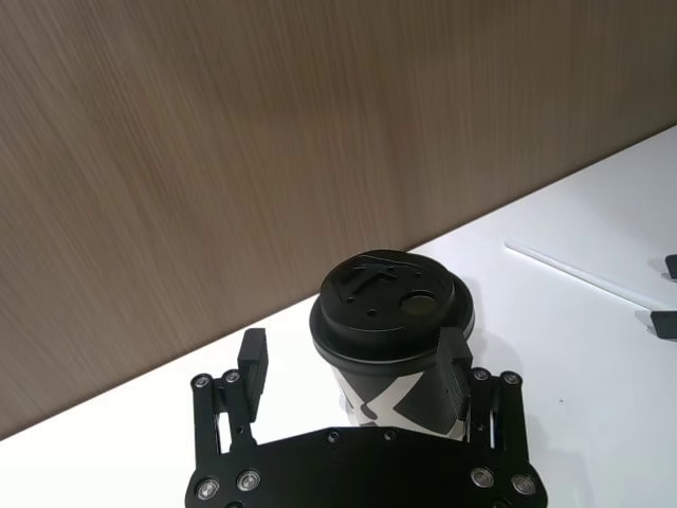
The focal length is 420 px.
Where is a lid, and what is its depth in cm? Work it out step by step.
Position in the image: (384, 304)
Opposite edges: (311, 312), (473, 312)
Size in pixels = 473 - 311 = 162 px
Physical size ≈ 8.6 cm
Distance from the camera = focal length × physical size / size in pixels = 420 × 8.6 / 162 = 22.3 cm
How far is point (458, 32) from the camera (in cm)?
38.7
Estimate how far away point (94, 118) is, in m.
0.285
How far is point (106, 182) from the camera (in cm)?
30.4
